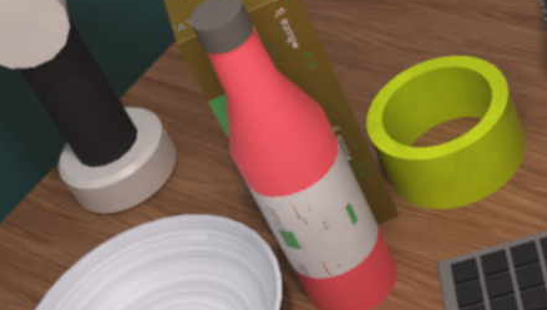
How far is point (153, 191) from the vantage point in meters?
1.026

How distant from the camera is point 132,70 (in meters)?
1.372

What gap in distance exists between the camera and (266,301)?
0.881m

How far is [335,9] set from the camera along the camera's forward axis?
3.653 feet

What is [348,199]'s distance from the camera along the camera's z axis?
0.824 m

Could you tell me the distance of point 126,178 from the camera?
1.009 m

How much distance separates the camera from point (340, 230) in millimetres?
828

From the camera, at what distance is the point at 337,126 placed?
864 mm
